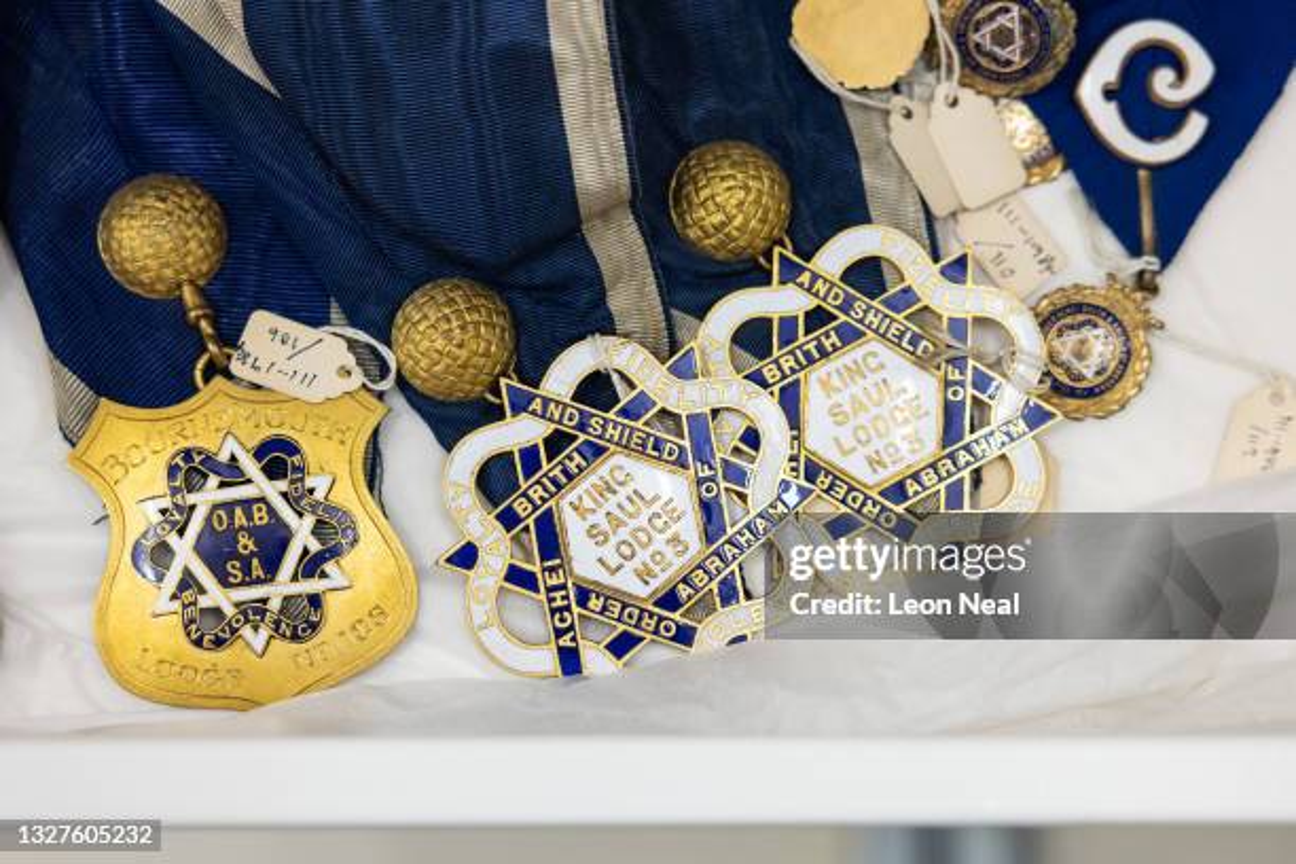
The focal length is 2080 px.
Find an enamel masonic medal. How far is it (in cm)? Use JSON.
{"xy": [231, 502], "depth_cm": 36.3}
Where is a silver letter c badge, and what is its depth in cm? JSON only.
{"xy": [1157, 90], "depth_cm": 36.6}
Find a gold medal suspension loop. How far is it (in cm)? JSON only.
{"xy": [168, 250], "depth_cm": 36.3}
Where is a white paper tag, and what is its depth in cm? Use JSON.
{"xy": [295, 358], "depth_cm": 36.4}
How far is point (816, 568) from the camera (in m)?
0.36
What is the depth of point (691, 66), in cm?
36.5
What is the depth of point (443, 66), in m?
0.35
